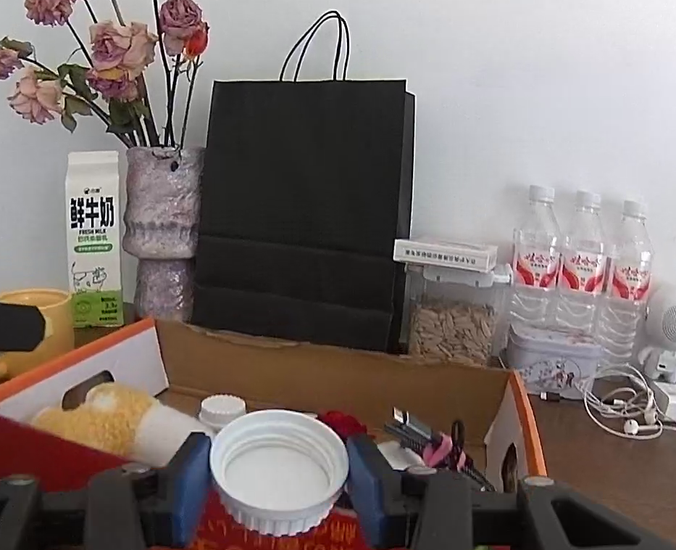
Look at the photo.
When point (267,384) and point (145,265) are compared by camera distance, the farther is point (145,265).
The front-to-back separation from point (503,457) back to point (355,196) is 26 centimetres.
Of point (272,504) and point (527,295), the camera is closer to point (272,504).
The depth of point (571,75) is 62 centimetres.
